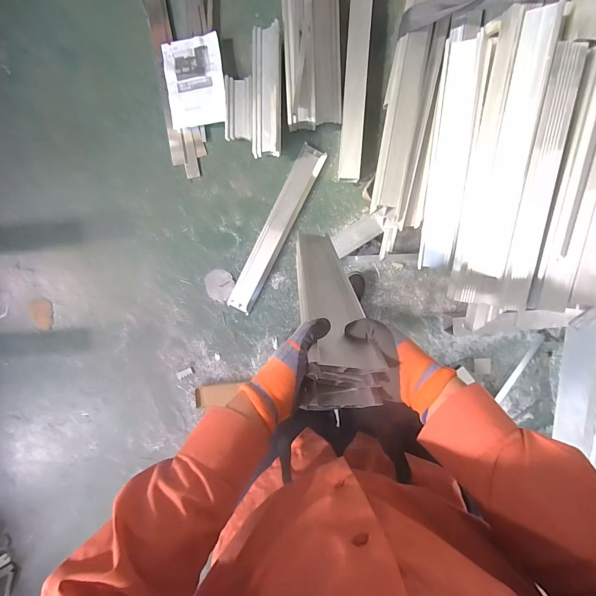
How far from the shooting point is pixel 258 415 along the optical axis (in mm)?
372

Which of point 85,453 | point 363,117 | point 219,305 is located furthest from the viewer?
point 85,453

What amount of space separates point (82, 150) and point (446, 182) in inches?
53.98

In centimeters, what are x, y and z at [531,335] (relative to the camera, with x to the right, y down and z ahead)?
(92.9, 15.1, 135.3)

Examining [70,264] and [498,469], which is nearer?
[498,469]

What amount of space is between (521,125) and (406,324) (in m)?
0.749

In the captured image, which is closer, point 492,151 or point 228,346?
point 492,151

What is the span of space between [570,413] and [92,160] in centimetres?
200.9

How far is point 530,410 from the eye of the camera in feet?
4.605

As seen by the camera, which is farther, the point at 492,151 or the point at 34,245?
the point at 34,245

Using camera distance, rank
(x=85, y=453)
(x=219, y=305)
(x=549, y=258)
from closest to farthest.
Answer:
(x=549, y=258), (x=219, y=305), (x=85, y=453)

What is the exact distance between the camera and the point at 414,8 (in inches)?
41.11

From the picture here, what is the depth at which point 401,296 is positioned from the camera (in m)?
1.345

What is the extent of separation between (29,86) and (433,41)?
151.3 centimetres

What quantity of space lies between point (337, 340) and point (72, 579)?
13.53 inches

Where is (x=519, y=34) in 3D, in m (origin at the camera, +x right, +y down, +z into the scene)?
(0.577, -0.689, 0.887)

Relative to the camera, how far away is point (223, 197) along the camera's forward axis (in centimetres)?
132.8

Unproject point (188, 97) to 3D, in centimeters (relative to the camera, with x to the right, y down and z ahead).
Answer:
(-41.3, -76.0, 128.5)

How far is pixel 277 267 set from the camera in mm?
1358

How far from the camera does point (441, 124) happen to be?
1085 millimetres

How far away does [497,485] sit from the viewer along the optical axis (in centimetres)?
31.8

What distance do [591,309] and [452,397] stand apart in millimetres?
942

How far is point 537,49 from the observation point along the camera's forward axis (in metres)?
0.859
